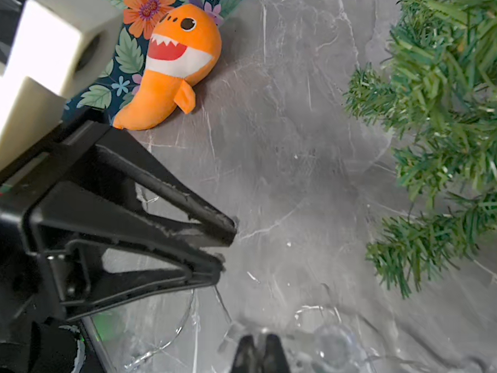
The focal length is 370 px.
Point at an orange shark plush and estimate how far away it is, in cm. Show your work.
Pixel: (184, 42)
Edges: (148, 128), (201, 9)
Span in pixels = sqrt((201 - 148)^2 + (128 - 9)^2) = 130 px
Actual span ≈ 18.8 cm
Depth = focal length * actual span / span in pixels = 370 * 18.8 / 130 = 53.5 cm
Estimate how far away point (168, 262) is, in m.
0.173
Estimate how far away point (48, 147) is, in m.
0.173
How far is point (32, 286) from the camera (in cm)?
16.1
